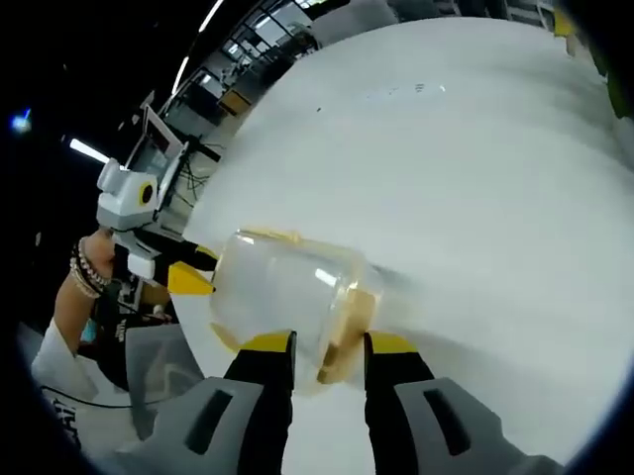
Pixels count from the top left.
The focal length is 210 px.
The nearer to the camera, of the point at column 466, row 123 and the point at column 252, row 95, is the point at column 466, row 123.
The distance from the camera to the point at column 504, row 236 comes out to 0.128 m.
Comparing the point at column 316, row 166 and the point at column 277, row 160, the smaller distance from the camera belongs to the point at column 316, row 166.
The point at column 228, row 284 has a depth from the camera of 0.197 m.
